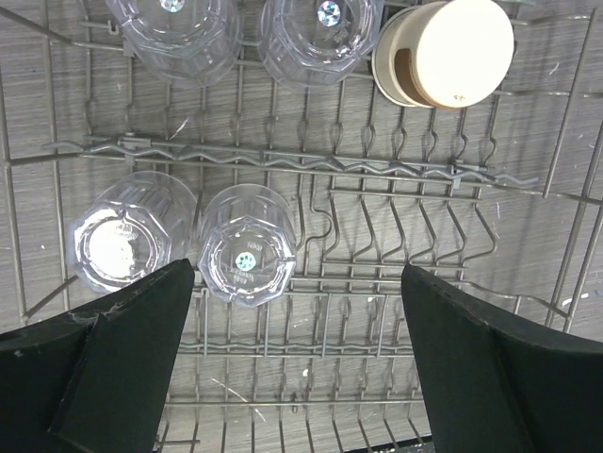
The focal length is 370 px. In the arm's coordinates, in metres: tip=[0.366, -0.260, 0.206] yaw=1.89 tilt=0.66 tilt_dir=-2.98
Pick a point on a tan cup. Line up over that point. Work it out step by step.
Tan cup: pixel (448, 52)
Going straight down, the gripper lands at: (275, 210)
Offset right in the image ≈ 0.104 m
Offset up in the image ≈ 0.106 m
Image right, in the arm's axes = (cos(yaw), sin(yaw)) = (cos(1.89), sin(1.89)) = (-0.314, 0.949)
Image up, in the arm's axes = (-sin(yaw), cos(yaw)) = (-0.949, -0.314)
Move = offset right * image right + offset up * image up = 0.104 * (-0.314, 0.949) + 0.106 * (-0.949, -0.314) = (-0.133, 0.065) m
New position = tip + move = (0.366, -0.260) + (-0.133, 0.065) = (0.233, -0.195) m
Distance to move = sqrt((-0.133)^2 + 0.065^2) = 0.148 m
Lined up before the move (within 0.02 m)? 0.148 >= 0.02, so no
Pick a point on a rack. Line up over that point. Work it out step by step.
Rack: pixel (424, 180)
Going straight down, the gripper lands at: (275, 210)
Offset right in the image ≈ 0.139 m
Offset up in the image ≈ 0.017 m
Image right, in the arm's axes = (cos(yaw), sin(yaw)) = (cos(1.89), sin(1.89)) = (-0.314, 0.949)
Image up, in the arm's axes = (-sin(yaw), cos(yaw)) = (-0.949, -0.314)
Move = offset right * image right + offset up * image up = 0.139 * (-0.314, 0.949) + 0.017 * (-0.949, -0.314) = (-0.060, 0.127) m
New position = tip + move = (0.366, -0.260) + (-0.060, 0.127) = (0.306, -0.133) m
Distance to move = sqrt((-0.060)^2 + 0.127^2) = 0.140 m
Lined up before the move (within 0.02 m)? 0.140 >= 0.02, so no
